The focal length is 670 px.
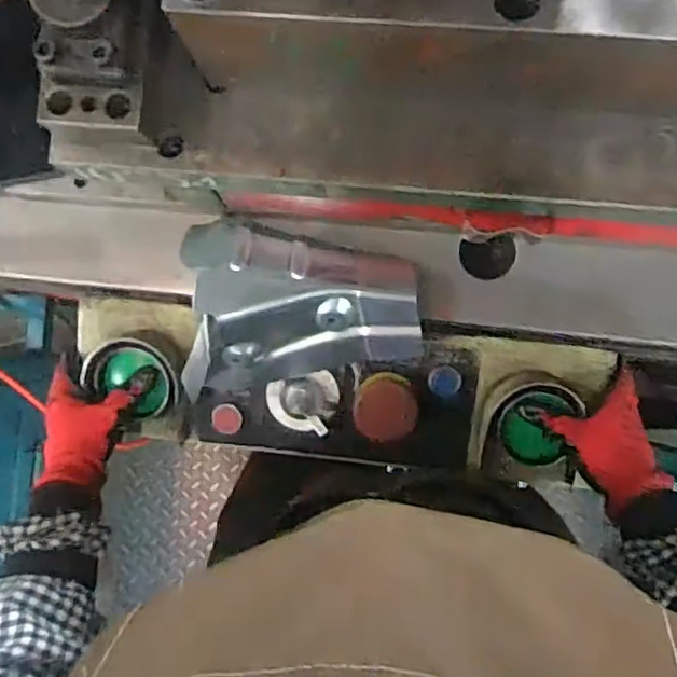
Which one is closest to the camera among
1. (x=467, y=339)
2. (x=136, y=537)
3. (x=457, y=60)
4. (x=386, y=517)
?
(x=386, y=517)

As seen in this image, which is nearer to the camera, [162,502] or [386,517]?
[386,517]

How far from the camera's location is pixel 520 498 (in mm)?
681

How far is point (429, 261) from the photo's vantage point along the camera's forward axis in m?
0.596

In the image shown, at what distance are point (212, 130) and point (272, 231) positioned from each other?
129 mm

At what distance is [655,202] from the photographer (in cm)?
45.9

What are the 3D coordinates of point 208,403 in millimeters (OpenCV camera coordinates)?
(-123, 62, 629)

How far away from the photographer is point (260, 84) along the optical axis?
47.5 cm

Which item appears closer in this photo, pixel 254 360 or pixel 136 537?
pixel 254 360

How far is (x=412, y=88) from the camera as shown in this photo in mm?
470

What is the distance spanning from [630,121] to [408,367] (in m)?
0.273

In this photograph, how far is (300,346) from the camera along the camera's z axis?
23.00 inches

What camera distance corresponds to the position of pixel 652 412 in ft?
3.314

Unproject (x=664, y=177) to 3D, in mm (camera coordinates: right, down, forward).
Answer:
(224, -111, 457)

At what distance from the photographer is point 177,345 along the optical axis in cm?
62.7

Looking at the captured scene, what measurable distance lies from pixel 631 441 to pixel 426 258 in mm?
231

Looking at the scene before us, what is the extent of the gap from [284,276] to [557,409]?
258 millimetres

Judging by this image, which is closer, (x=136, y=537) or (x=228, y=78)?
(x=228, y=78)

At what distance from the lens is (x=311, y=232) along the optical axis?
0.594m

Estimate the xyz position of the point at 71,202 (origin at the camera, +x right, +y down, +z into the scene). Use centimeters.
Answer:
(-24.2, -12.4, 60.5)

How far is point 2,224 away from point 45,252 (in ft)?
0.164

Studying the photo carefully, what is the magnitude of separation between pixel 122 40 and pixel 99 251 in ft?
0.755

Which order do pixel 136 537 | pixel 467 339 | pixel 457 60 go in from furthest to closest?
pixel 136 537, pixel 467 339, pixel 457 60
